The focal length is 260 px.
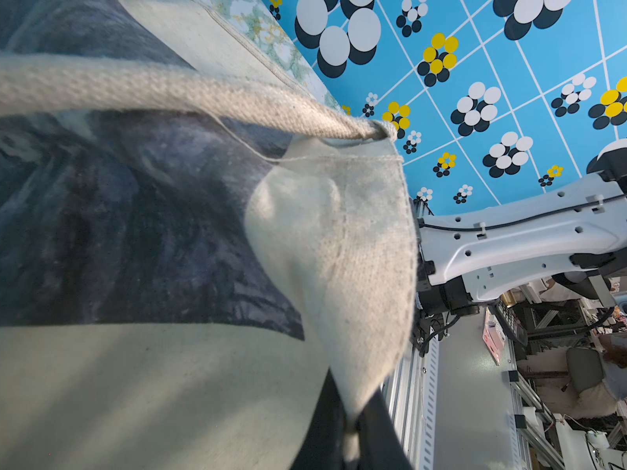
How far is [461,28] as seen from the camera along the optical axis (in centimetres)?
48.5

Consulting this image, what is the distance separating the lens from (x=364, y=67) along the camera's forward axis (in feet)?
1.98

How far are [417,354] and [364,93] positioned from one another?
1.888ft

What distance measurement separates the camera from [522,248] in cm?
22.6

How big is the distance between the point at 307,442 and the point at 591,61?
74.1 cm

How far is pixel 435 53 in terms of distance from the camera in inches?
20.80

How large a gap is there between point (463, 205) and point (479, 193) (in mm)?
57

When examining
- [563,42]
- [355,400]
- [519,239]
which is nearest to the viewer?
[355,400]

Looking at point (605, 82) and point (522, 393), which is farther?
point (522, 393)

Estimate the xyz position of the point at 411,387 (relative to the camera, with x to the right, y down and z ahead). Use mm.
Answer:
(178, 257, 468)

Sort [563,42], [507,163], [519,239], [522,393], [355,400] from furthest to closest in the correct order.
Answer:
[522,393] → [507,163] → [563,42] → [519,239] → [355,400]

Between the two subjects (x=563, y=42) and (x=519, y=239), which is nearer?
(x=519, y=239)

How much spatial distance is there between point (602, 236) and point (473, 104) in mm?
475

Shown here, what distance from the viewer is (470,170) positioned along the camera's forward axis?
0.65 meters

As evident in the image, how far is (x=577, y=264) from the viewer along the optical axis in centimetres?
25.4

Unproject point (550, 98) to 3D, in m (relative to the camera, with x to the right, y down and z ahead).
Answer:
(0.503, -0.270, 0.491)

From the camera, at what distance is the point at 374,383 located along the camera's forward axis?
0.07 m

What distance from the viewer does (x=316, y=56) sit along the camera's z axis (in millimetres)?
633

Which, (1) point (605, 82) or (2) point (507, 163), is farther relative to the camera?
(2) point (507, 163)

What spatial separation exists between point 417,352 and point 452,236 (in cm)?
34.6

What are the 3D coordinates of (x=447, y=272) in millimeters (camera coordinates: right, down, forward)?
(134, 35, 250)

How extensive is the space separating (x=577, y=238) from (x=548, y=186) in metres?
0.55

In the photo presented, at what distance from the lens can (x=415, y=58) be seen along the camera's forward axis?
54.9cm
